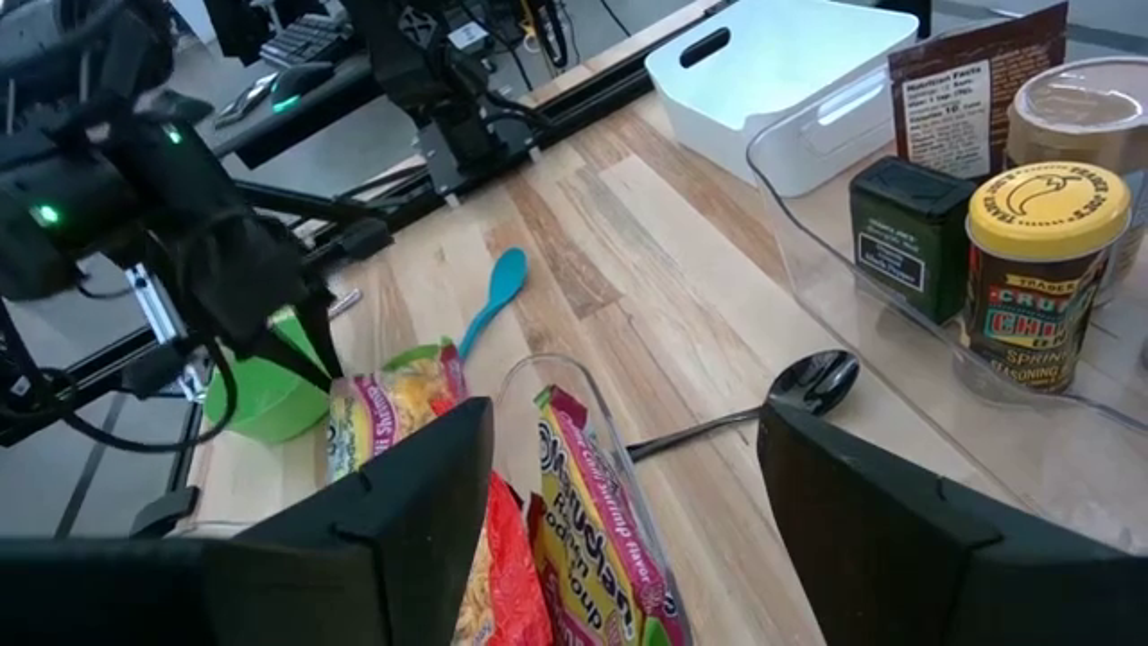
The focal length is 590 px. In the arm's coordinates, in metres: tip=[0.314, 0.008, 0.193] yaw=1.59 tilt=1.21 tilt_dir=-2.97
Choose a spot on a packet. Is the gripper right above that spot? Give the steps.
Packet: pixel (607, 594)
Going straight down, the gripper lands: below the image
Gap right in the image ≈ -0.047 m
Gap up in the image ≈ 0.021 m
Image right, in the arm's axes = (cos(yaw), sin(yaw)) = (cos(1.59), sin(1.59)) = (-0.019, 1.000)
Image up, in the arm's axes = (-sin(yaw), cos(yaw)) = (-1.000, -0.019)
Move = gap right × image right + gap up × image up = -0.047 × (-0.019, 1.000) + 0.021 × (-1.000, -0.019) = (-0.020, -0.047) m
Target = tip + move = (0.314, 0.008) + (-0.020, -0.047) = (0.294, -0.039) m
Distance to move = √((-0.020)² + (-0.047)²) = 0.051 m
Lined up (within 0.02 m)? 0.051 ≥ 0.02, so no
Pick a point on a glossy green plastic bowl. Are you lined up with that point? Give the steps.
Glossy green plastic bowl: pixel (280, 406)
Going straight down, the gripper lands: below the image
Gap right in the image ≈ -0.320 m
Gap up in the image ≈ 0.219 m
Image right, in the arm's axes = (cos(yaw), sin(yaw)) = (cos(1.59), sin(1.59)) = (-0.019, 1.000)
Image up, in the arm's axes = (-sin(yaw), cos(yaw)) = (-1.000, -0.019)
Move = gap right × image right + gap up × image up = -0.320 × (-0.019, 1.000) + 0.219 × (-1.000, -0.019) = (-0.213, -0.324) m
Target = tip + move = (0.314, 0.008) + (-0.213, -0.324) = (0.101, -0.316) m
Distance to move = √((-0.213)² + (-0.324)²) = 0.388 m
Lined up (within 0.02 m)? 0.388 ≥ 0.02, so no
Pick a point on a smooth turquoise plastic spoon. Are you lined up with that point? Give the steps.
Smooth turquoise plastic spoon: pixel (508, 277)
Going straight down, the gripper lands: below the image
Gap right in the image ≈ -0.152 m
Gap up in the image ≈ 0.342 m
Image right, in the arm's axes = (cos(yaw), sin(yaw)) = (cos(1.59), sin(1.59)) = (-0.019, 1.000)
Image up, in the arm's axes = (-sin(yaw), cos(yaw)) = (-1.000, -0.019)
Move = gap right × image right + gap up × image up = -0.152 × (-0.019, 1.000) + 0.342 × (-1.000, -0.019) = (-0.339, -0.158) m
Target = tip + move = (0.314, 0.008) + (-0.339, -0.158) = (-0.025, -0.150) m
Distance to move = √((-0.339)² + (-0.158)²) = 0.374 m
Lined up (within 0.02 m)? 0.374 ≥ 0.02, so no
